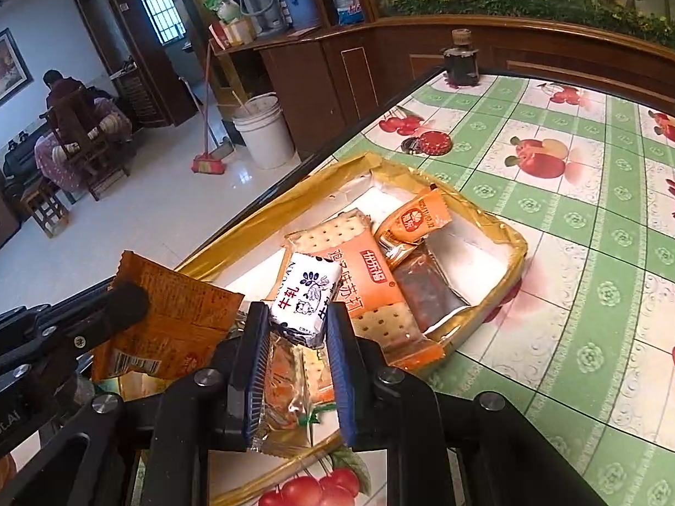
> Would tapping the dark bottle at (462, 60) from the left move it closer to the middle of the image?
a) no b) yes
a
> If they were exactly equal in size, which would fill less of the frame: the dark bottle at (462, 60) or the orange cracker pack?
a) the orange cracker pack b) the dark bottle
b
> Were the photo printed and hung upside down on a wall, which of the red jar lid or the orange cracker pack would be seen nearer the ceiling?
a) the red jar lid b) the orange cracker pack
b
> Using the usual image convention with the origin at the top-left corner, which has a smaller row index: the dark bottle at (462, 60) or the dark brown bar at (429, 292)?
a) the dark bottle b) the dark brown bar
a
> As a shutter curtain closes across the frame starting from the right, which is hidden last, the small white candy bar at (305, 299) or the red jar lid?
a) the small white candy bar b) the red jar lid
a
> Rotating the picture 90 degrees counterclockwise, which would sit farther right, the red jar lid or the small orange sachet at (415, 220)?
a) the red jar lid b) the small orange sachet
b
